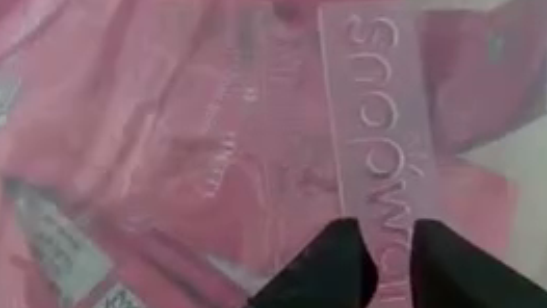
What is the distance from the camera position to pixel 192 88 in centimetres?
15.4

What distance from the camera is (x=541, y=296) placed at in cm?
7.8

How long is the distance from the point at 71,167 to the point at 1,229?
0.02 metres

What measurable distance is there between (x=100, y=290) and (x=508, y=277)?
89 mm

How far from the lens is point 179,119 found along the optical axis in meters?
0.15

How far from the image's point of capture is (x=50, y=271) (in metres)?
0.14

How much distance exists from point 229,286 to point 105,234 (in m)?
0.03

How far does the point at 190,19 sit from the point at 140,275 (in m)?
0.06

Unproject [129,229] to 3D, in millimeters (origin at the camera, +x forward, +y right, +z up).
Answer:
(146, -30, -16)

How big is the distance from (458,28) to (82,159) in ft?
0.32

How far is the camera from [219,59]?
15.7 cm

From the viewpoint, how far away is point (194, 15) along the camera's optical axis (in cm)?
16.0

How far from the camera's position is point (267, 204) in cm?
14.8

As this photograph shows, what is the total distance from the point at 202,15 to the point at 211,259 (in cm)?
5.7

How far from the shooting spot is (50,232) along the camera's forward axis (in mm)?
145

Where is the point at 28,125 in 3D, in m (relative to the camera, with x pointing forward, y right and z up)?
(0.150, -0.053, 0.006)

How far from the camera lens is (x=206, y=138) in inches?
5.98

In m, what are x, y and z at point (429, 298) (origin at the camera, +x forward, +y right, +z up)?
(0.097, 0.023, -0.021)
